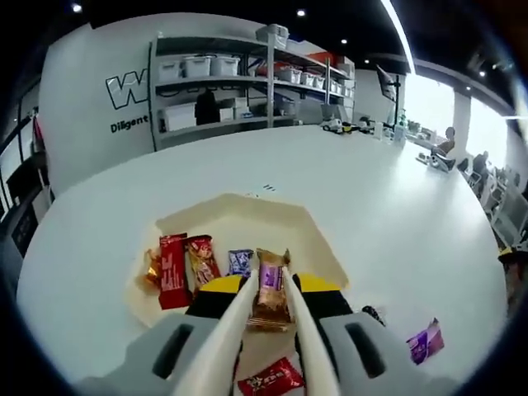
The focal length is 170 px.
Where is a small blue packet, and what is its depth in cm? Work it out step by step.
Position in the image: (240, 261)
Edge pixels: (229, 263), (251, 263)
Size in pixels = 251 - 229 = 22 px
Real size ≈ 2.1 cm
Depth = focal length × real size / size in pixels = 170 × 2.1 / 22 = 16.2 cm
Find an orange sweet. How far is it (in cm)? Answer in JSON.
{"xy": [152, 268], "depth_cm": 13.1}
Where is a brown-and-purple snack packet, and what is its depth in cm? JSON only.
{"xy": [271, 290], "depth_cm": 12.6}
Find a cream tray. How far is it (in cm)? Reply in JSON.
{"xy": [247, 211], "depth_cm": 22.5}
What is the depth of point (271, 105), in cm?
204.1
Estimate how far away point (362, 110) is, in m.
3.890
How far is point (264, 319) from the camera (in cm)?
10.8
